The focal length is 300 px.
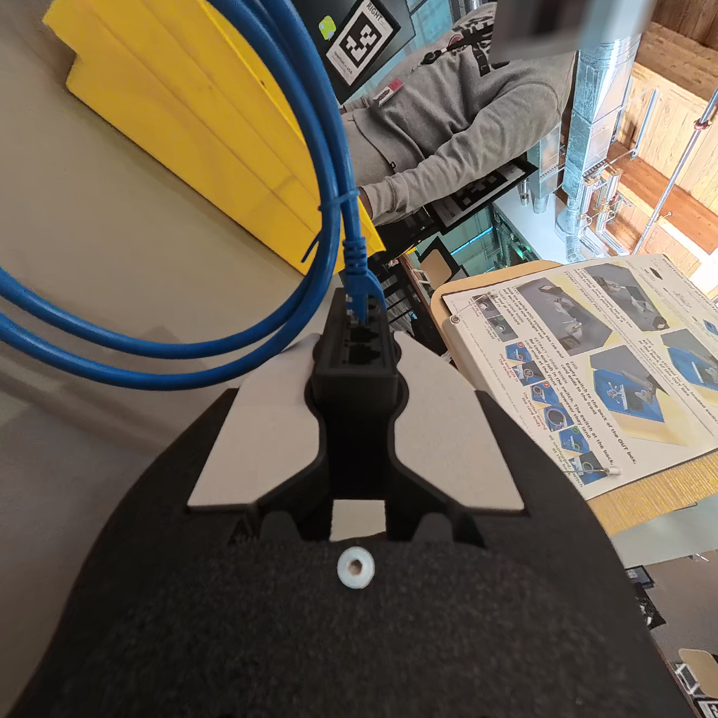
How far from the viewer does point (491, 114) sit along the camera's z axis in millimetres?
800

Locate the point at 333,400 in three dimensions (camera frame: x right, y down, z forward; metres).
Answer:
(-0.007, 0.012, 0.086)

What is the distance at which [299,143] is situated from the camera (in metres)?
0.247

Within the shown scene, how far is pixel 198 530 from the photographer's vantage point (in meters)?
0.058

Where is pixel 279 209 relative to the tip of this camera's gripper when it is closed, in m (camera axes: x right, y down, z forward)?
(-0.078, -0.138, 0.155)

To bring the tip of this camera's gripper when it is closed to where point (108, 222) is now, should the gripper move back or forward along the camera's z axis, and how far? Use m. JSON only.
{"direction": "forward", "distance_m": 0.028}

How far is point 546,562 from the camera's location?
0.176 ft

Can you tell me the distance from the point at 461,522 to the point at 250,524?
4.4 cm

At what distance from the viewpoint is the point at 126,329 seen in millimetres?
149

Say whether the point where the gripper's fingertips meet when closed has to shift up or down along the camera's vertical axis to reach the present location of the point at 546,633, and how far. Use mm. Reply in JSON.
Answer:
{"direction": "down", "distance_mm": 48}

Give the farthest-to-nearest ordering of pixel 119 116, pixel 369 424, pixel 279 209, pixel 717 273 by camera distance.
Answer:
1. pixel 717 273
2. pixel 279 209
3. pixel 119 116
4. pixel 369 424

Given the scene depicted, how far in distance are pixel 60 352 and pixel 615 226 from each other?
20.367 feet

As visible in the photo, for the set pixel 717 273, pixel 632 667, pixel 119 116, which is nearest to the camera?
pixel 632 667

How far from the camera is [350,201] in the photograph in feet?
0.308

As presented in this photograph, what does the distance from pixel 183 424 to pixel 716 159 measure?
4.700 m

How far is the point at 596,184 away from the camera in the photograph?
3.651 m

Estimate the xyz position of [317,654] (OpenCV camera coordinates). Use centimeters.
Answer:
(-0.6, 4.0, 4.1)

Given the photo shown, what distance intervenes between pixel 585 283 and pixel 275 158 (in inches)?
17.65

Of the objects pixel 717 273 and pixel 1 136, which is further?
pixel 717 273

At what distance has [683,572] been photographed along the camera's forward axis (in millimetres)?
4523

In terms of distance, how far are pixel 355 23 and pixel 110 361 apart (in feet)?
6.295

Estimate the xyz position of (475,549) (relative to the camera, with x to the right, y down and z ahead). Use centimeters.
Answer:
(2.0, 3.3, 5.2)

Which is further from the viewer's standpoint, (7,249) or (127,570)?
(7,249)

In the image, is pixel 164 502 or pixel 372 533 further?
pixel 372 533

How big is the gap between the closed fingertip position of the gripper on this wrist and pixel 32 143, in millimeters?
196

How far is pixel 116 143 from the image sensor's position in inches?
8.28

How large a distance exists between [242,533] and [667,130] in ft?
16.214
